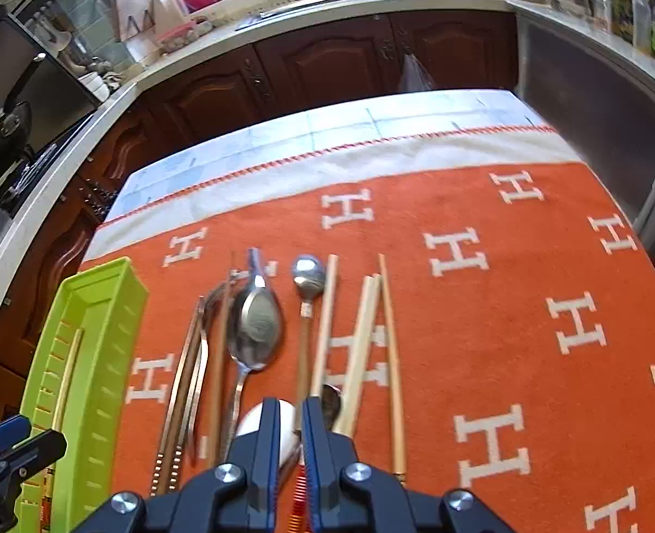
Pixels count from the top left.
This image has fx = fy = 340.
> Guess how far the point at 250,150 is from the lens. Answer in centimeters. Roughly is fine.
44 cm
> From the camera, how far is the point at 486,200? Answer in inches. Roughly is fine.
11 in
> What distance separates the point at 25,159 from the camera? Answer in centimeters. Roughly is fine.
56 cm
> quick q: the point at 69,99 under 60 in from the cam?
Yes
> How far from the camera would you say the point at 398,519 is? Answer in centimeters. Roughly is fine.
5 cm
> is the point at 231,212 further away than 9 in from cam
Yes
